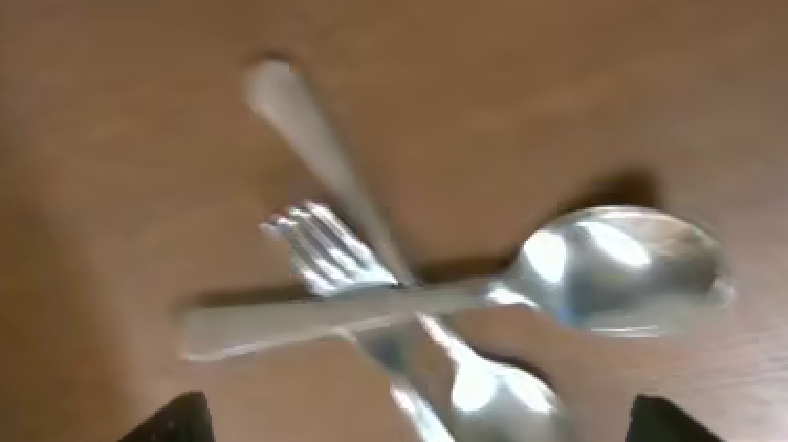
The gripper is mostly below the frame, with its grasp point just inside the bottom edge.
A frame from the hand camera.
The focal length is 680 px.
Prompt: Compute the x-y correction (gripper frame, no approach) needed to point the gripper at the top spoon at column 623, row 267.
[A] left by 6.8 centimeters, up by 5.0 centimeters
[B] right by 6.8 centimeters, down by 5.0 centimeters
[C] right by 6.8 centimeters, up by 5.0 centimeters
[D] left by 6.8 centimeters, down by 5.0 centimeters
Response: B

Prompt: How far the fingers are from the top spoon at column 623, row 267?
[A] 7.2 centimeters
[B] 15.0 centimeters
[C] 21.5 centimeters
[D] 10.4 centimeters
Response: B

